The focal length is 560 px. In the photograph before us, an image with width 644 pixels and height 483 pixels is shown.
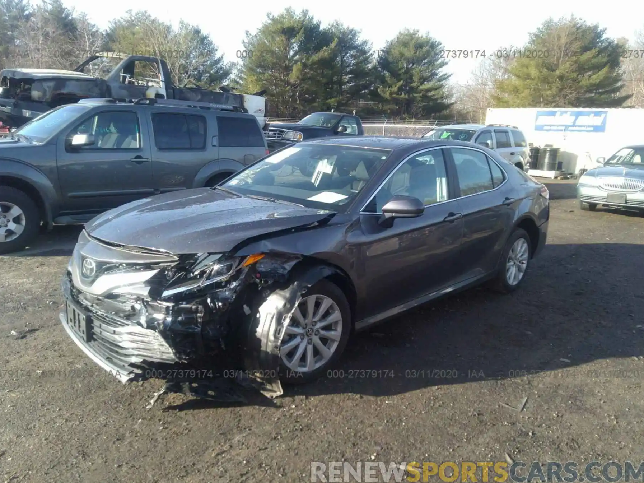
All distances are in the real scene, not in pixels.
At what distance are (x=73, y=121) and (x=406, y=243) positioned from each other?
5050 mm

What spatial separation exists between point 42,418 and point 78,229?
562cm

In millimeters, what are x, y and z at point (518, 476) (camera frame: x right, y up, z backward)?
(1050, -1256, -2991)

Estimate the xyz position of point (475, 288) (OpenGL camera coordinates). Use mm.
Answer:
(1684, -520, -6137)

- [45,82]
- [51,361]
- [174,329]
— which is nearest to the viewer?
[174,329]

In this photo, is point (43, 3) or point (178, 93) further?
point (43, 3)

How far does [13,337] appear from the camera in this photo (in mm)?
4432

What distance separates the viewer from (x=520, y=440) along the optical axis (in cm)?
331

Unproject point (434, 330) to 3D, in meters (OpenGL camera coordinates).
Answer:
(0.99, -0.78, -4.93)

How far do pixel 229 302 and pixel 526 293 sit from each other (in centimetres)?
393

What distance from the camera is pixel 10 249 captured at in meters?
6.80

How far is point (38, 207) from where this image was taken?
698 centimetres

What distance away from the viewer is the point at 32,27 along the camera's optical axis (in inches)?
1586

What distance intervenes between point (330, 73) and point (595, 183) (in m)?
30.7

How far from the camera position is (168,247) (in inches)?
134

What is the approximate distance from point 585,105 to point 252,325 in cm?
4373

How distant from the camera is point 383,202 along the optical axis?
437 cm

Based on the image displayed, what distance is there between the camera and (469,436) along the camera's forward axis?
3313mm

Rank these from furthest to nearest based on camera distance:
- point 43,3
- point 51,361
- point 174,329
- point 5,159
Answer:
1. point 43,3
2. point 5,159
3. point 51,361
4. point 174,329

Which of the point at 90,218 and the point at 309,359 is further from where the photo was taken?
the point at 90,218

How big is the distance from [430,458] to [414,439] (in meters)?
0.18

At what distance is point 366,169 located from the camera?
14.9 ft

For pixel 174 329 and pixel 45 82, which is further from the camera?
pixel 45 82
